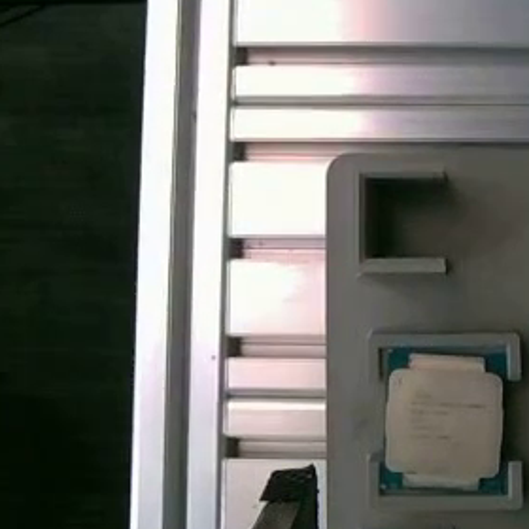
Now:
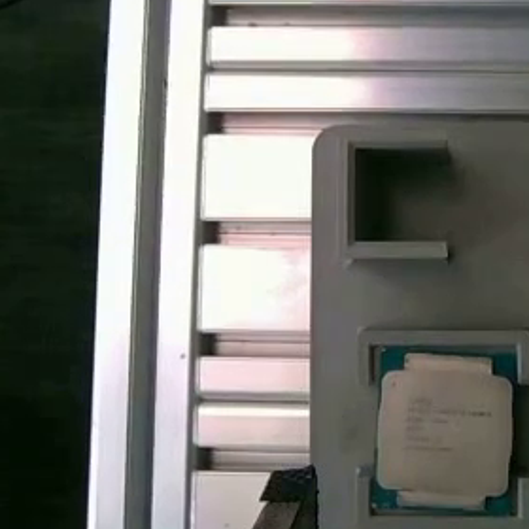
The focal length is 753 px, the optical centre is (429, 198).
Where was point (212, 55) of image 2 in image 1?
[236, 91]
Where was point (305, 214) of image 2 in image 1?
[320, 231]
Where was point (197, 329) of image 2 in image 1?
[225, 333]
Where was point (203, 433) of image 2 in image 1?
[231, 425]
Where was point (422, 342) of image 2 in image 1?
[424, 344]
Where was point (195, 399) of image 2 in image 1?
[224, 395]
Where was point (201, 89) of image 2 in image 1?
[227, 122]
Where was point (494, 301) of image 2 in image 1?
[486, 307]
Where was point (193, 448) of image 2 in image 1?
[223, 438]
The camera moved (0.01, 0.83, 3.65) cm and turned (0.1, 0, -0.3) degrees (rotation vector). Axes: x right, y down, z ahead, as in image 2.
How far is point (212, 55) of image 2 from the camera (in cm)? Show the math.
In image 1: (236, 91)
Lens distortion: small
With the camera's turn undone = (236, 91) rotated by (-0.1, 0, 0.3) degrees = (237, 91)
Disparity in y = 91 - 55 = 36 px
Pixels from centre = 91 - 198 = -107 px
Depth = (focal length * move down - pixels from centre * move ahead) / disparity = (753 * 0.83 - (-107) * 3.65) / 36 = (624.99 - (-390.55)) / 36 = 1015.54 / 36 = 28.2 cm
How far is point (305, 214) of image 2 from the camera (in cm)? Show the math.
In image 1: (320, 231)
Lens distortion: small
With the camera's turn undone = (320, 231) rotated by (-0.1, 0, 0.3) degrees = (320, 232)
Disparity in y = 232 - 214 = 18 px
Pixels from centre = 232 - 198 = 34 px
Depth = (focal length * move down - pixels from centre * move ahead) / disparity = (753 * 0.83 - 34 * 3.65) / 18 = (624.99 - 124.1) / 18 = 500.89 / 18 = 27.8 cm
